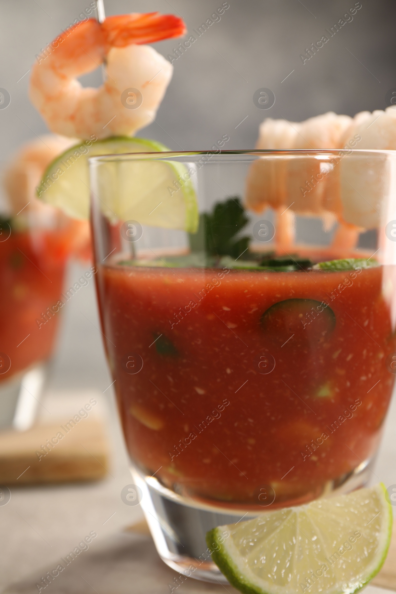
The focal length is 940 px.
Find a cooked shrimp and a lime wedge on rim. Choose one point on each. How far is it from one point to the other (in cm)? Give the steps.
Cooked shrimp: at (120, 76), depth ≈ 28.0 cm
Lime wedge on rim: at (123, 185), depth ≈ 26.3 cm
Difference across the image ≈ 3.4 cm
Depth difference = 28.0 − 26.3 = 1.7 cm
Distance = √(difference across the image² + depth difference²) = √(3.4² + 1.7²) = 3.8 cm
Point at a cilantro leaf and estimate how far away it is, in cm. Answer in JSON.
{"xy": [222, 230], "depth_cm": 24.6}
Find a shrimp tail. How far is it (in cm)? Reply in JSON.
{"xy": [141, 28], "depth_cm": 27.8}
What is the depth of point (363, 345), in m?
0.257
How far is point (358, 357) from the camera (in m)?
0.256
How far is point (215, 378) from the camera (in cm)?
25.2
